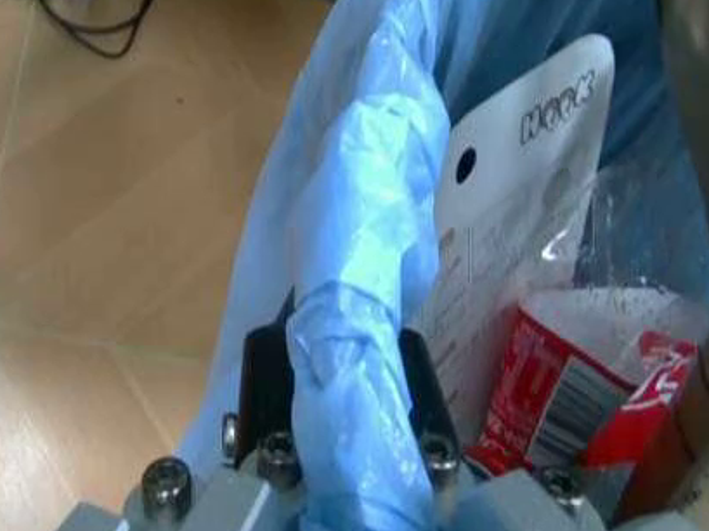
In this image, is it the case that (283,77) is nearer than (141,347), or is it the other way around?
(141,347)

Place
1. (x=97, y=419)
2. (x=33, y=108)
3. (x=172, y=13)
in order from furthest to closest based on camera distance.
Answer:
(x=172, y=13)
(x=33, y=108)
(x=97, y=419)

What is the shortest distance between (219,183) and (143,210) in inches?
5.53

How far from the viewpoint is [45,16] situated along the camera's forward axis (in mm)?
943

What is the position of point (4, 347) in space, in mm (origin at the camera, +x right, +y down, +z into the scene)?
(-516, 90, 774)

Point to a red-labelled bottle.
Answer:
(578, 399)

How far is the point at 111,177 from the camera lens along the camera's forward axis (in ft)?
2.993

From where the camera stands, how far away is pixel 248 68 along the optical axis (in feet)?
3.539

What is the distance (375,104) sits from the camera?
0.127 meters

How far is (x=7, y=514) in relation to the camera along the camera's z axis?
2.354 feet

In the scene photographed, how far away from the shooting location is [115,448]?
2.623ft

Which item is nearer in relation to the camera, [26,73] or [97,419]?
[97,419]

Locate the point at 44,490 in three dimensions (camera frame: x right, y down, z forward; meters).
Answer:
(-0.441, 0.240, 0.745)

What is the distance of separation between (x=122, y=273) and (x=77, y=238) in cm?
8.2

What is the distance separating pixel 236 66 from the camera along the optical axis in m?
1.070

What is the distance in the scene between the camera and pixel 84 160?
0.901 meters

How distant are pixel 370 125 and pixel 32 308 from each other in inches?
33.25

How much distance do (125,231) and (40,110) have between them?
0.691ft
